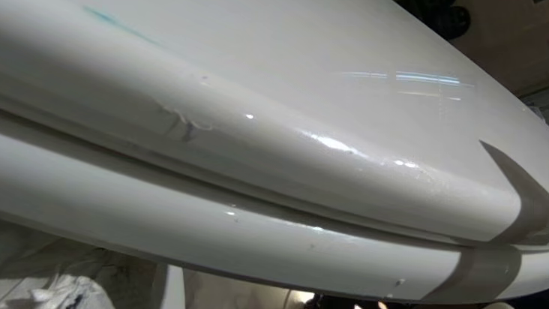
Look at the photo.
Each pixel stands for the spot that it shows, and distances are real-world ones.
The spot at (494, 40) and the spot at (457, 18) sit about 0.14 m from each other.
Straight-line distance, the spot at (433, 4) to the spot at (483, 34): 0.18 m.
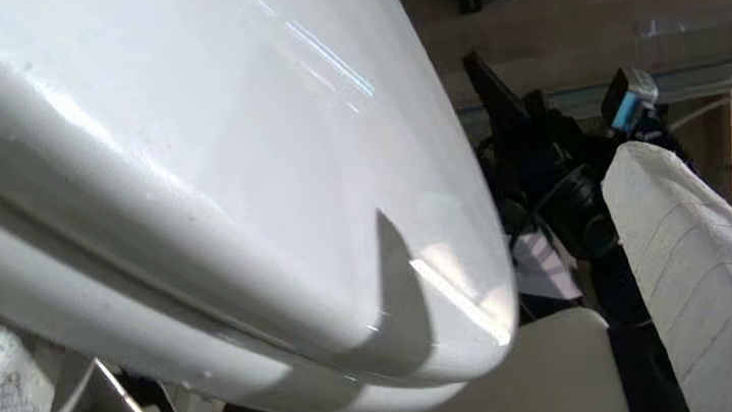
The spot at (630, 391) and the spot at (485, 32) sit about 1.39 m from each other.
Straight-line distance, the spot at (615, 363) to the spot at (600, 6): 1.39 m.
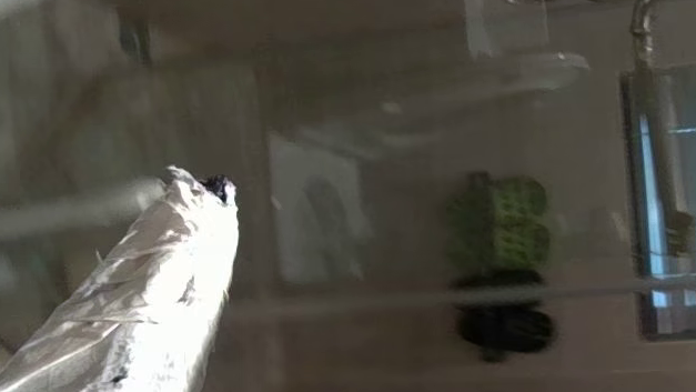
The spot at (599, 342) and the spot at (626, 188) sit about 0.36 m from each other.
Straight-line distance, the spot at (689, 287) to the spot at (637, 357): 0.19 m.
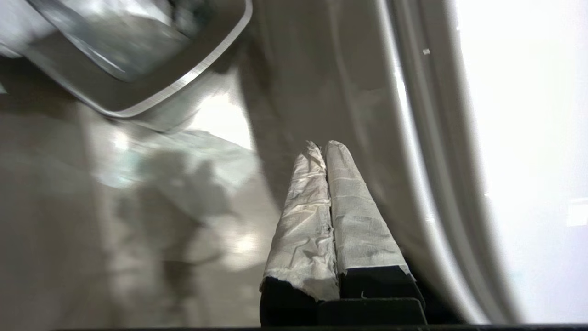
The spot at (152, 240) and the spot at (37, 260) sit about 0.24 m from each other.
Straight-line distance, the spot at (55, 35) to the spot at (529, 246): 0.39 m.
